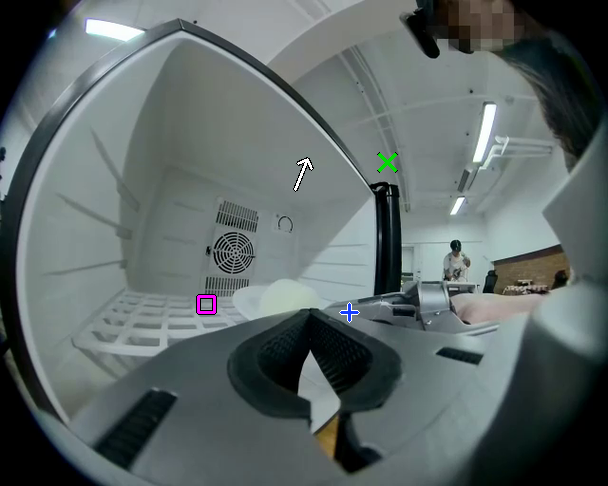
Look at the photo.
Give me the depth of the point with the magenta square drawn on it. 173 millimeters
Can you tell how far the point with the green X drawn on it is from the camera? 2575 millimeters
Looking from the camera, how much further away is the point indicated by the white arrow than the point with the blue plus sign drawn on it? 40 millimeters
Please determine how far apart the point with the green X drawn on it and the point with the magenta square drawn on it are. 3541 millimeters
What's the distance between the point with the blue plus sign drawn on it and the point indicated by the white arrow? 203 millimeters
